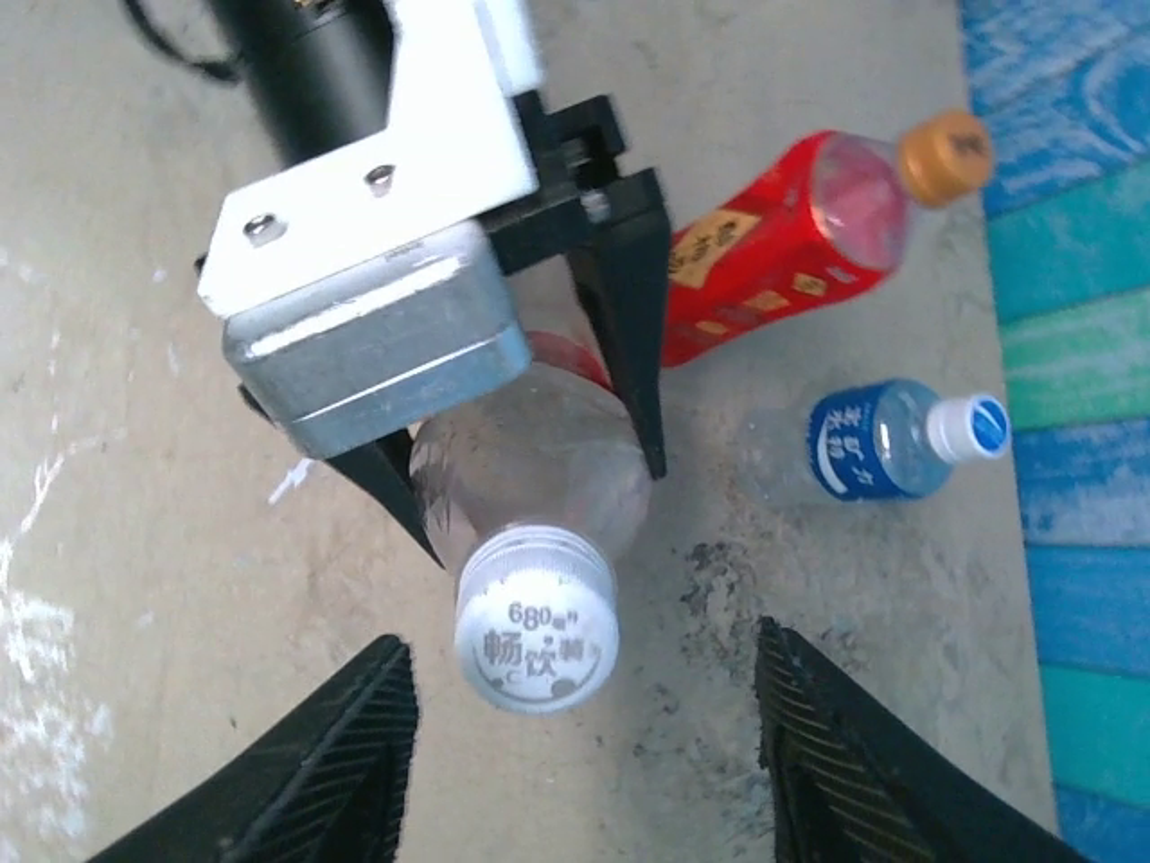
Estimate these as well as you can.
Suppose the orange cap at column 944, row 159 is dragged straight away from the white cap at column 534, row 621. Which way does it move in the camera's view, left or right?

right

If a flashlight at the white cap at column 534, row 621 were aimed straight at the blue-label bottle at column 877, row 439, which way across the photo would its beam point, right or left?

right

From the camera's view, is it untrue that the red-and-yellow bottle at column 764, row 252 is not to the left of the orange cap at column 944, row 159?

yes

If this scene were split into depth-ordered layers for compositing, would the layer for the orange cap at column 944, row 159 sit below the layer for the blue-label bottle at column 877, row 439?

no

